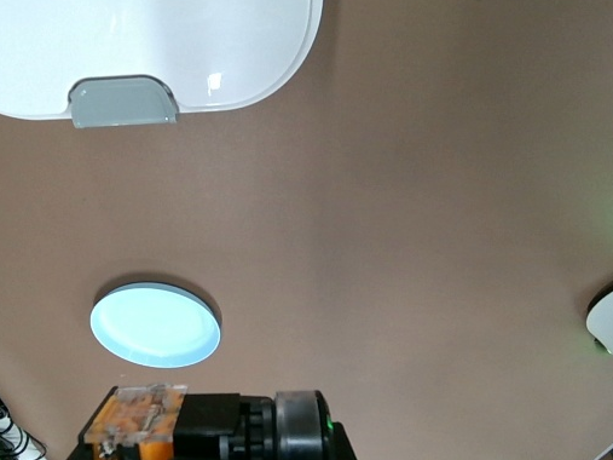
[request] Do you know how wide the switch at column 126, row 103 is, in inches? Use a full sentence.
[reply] The physical width of the switch at column 126, row 103 comes out to 1.1in.
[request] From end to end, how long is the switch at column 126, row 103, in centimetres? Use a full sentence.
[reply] Physically, the switch at column 126, row 103 is about 6.2cm in length.
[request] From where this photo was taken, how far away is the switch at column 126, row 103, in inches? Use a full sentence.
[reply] Seen from the camera, the switch at column 126, row 103 lies at a depth of 11.0in.
